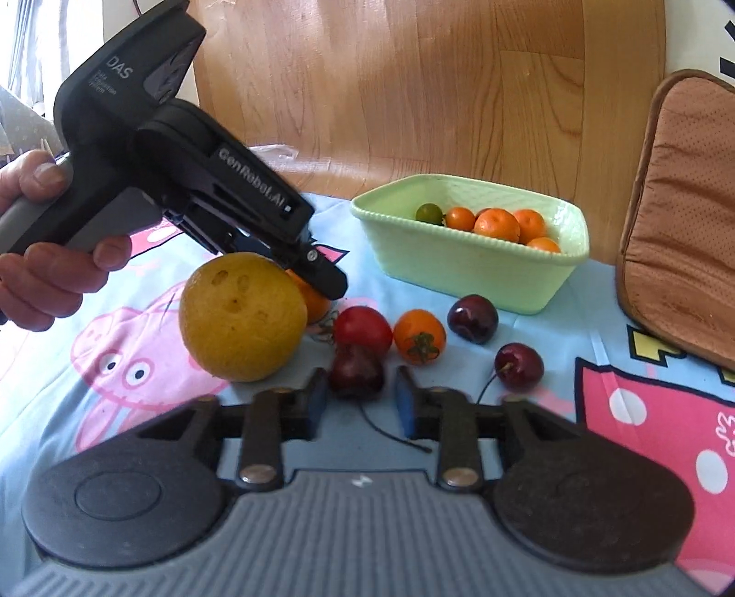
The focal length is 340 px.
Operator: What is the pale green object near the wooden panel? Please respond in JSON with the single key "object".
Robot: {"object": "container"}
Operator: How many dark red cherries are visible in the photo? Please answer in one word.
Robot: Three
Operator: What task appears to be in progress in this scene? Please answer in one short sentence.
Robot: Pieces of produce are being picked up with grippers.
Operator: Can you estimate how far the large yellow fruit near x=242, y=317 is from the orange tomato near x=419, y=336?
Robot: 8.3 cm.
